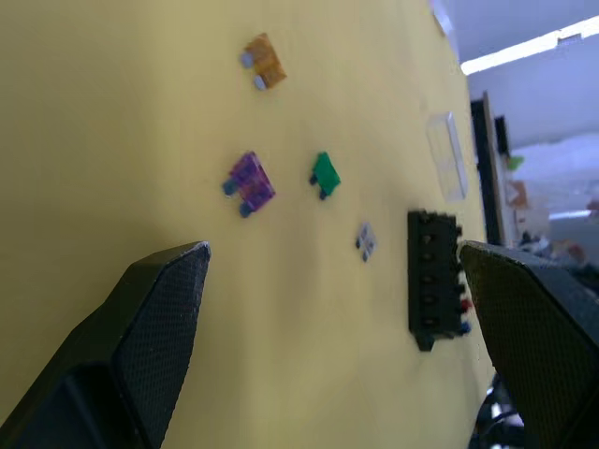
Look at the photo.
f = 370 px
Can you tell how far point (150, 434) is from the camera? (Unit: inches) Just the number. 2.5
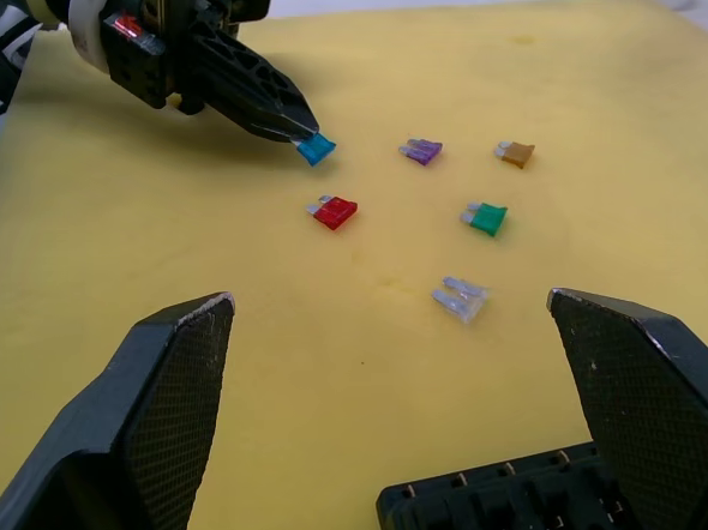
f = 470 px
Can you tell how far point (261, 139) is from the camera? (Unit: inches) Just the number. 9.7
